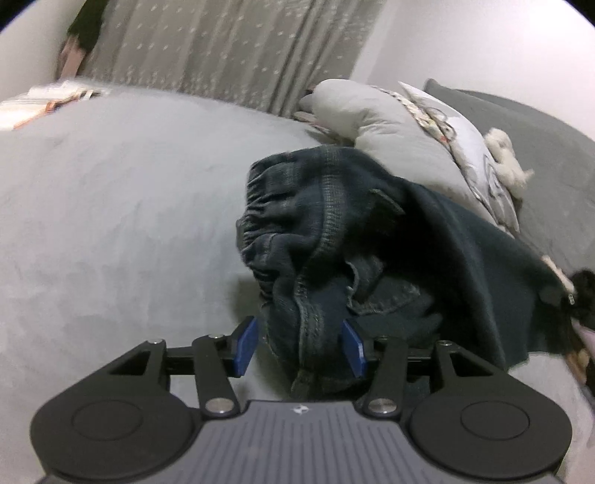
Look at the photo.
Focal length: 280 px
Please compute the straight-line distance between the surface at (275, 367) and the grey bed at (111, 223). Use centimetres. 24.2 cm
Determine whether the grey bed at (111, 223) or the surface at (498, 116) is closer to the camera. the grey bed at (111, 223)
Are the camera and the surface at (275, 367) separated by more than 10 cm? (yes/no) yes
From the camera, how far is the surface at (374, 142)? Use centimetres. 77.5 cm
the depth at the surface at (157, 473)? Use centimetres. 3.5 cm
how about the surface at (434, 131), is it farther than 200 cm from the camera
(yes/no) no
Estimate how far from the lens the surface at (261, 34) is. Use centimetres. 175.1 cm
